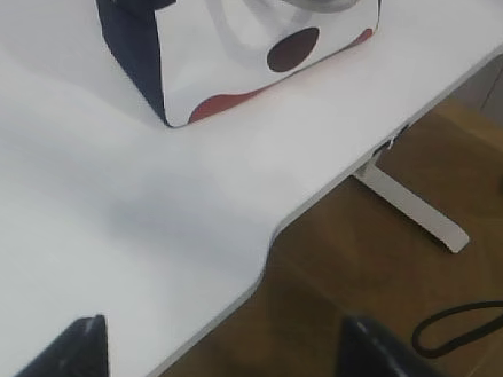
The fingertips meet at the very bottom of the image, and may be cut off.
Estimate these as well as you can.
What's the sideways correction so the jaws line up with the grey webbing handle? I need it in millimeters.
Answer: 68 mm to the right
What is the distance between the camera and the grey webbing handle? I need it in millimeters.
Answer: Approximately 354 mm
